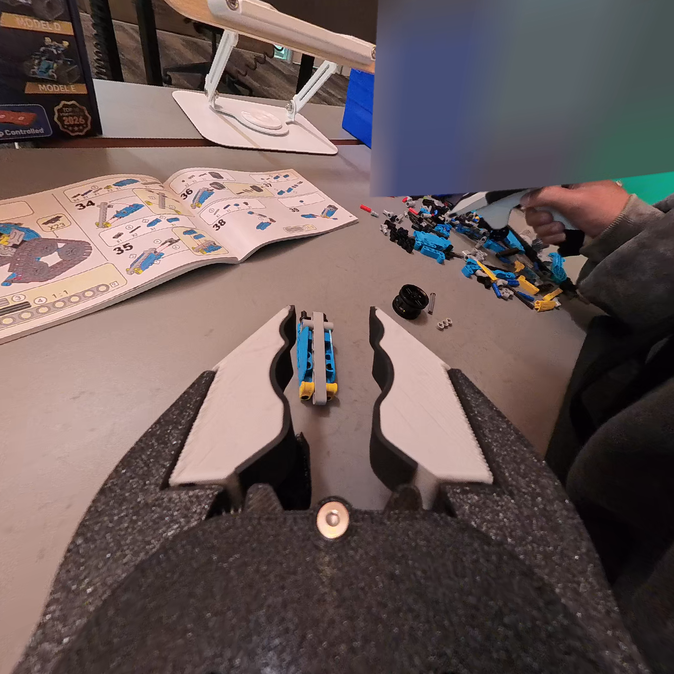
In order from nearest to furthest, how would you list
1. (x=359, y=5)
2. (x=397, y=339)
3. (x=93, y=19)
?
(x=397, y=339)
(x=359, y=5)
(x=93, y=19)

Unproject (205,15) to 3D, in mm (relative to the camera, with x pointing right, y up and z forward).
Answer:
(-129, 315, 277)

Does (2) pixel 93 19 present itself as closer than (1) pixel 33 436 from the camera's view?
No

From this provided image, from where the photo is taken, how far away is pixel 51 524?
124mm

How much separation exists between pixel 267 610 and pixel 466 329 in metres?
0.306

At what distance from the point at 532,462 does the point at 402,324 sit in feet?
0.710

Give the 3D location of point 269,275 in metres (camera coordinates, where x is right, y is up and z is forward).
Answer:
(-0.062, 0.056, 0.259)

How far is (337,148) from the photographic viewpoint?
0.505m

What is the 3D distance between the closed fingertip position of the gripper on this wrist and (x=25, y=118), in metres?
0.345

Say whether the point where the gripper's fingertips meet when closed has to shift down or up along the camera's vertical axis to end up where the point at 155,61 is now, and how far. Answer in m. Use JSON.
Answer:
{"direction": "up", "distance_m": 1.368}

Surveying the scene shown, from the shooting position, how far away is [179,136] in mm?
357

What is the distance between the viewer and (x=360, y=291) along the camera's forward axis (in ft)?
0.940

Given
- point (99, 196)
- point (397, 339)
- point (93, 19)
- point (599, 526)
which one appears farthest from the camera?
point (93, 19)

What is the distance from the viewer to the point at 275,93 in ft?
8.468

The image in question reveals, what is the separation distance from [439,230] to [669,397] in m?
0.323

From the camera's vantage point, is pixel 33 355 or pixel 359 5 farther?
pixel 359 5

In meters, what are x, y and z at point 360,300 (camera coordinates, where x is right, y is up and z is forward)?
(0.023, 0.036, 0.279)

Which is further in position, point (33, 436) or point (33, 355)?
point (33, 355)

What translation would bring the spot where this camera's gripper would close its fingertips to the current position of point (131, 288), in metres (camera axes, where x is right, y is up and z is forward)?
(-0.144, 0.019, 0.045)

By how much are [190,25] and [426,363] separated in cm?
433.3

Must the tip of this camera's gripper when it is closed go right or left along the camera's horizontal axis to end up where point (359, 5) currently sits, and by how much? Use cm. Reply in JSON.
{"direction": "right", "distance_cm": 2.8}

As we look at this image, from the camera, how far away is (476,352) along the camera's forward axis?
11.23 inches

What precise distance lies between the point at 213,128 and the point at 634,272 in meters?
0.562

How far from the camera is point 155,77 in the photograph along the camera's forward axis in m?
1.466

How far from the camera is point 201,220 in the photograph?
0.269 meters

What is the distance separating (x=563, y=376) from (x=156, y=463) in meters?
0.375

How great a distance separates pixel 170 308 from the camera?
207 mm
